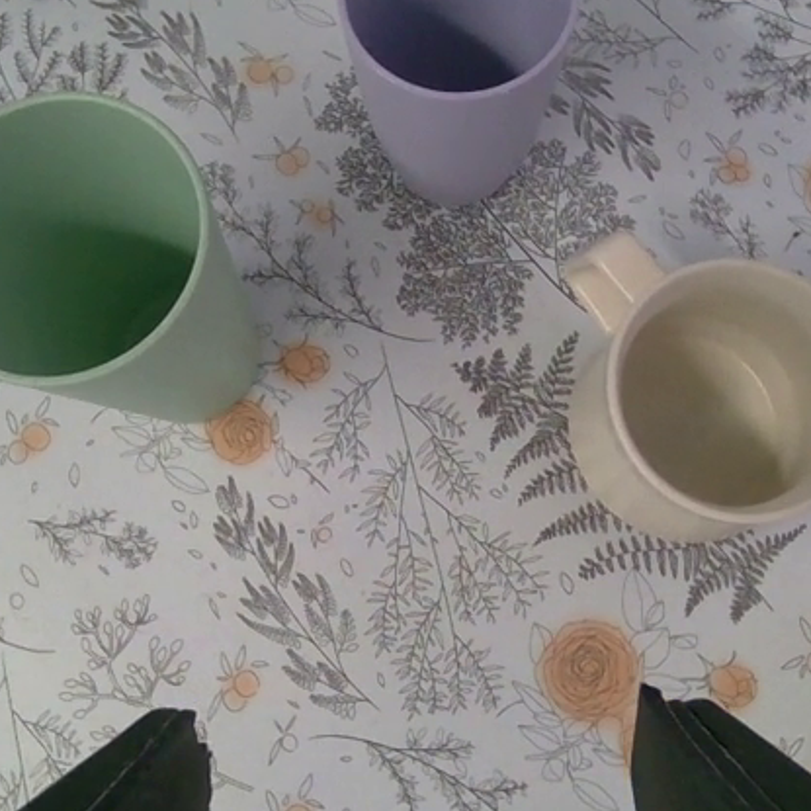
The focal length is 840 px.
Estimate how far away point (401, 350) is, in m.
0.360
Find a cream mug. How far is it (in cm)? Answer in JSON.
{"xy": [722, 407], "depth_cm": 35.0}
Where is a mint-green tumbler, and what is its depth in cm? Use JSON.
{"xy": [71, 270], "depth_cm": 30.7}
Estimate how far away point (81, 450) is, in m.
0.357
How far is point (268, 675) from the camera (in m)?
0.341
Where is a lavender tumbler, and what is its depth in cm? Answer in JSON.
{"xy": [458, 42], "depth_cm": 33.8}
